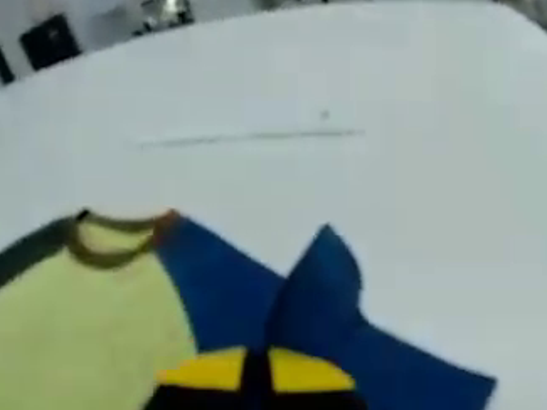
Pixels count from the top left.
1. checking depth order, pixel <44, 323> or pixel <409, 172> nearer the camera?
pixel <44, 323>
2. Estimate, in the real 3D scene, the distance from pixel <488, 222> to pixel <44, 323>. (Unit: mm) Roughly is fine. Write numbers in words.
three hundred ninety-five millimetres
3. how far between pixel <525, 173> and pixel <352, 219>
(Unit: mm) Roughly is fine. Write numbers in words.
one hundred eighty-seven millimetres
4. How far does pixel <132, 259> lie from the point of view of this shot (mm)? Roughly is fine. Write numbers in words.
two hundred ninety-five millimetres
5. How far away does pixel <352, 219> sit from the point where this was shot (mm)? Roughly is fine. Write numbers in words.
two hundred ninety-four millimetres
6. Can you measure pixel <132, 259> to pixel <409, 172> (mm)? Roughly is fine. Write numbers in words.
two hundred seventy millimetres
